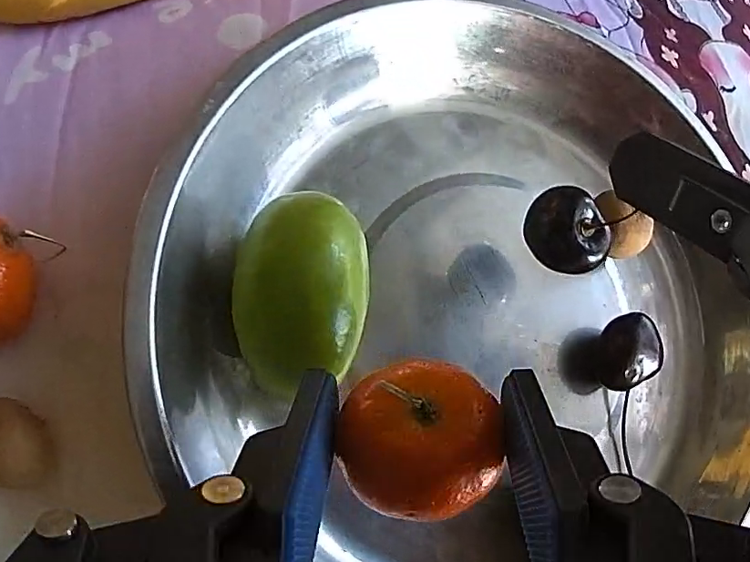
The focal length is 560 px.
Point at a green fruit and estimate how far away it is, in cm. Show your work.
Location: (303, 276)
Edges: (232, 294), (368, 294)
Span in pixels = 368 − 232 = 136 px
True span ≈ 3.5 cm
Depth = focal length × true span / span in pixels = 560 × 3.5 / 136 = 14.4 cm
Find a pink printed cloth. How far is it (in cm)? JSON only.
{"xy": [14, 127], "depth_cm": 14.8}
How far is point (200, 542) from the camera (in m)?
0.07
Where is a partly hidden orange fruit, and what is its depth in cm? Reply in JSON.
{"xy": [418, 433], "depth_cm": 10.9}
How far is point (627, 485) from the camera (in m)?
0.08
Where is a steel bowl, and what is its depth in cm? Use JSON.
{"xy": [434, 111], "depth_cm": 20.3}
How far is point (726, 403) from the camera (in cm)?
19.4
